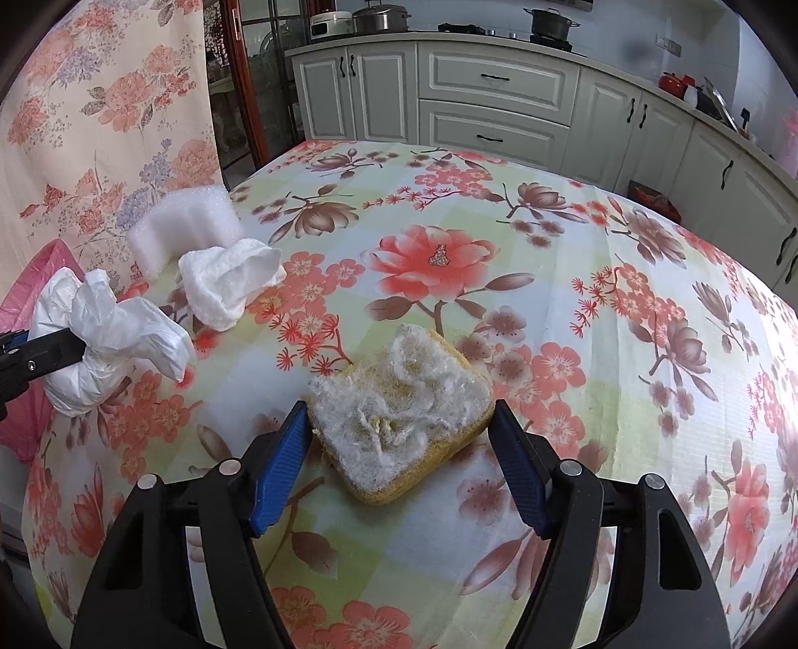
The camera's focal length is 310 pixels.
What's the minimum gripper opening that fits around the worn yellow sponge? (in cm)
The width across the worn yellow sponge works out to 6.1 centimeters.
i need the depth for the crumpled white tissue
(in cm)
The distance from the camera to the crumpled white tissue is 14.0 centimeters.
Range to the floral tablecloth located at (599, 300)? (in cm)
Relative to the camera, the floral tablecloth sits at a depth of 16.6 centimeters.
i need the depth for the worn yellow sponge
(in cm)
The distance from the camera to the worn yellow sponge comes out to 10.1 centimeters.
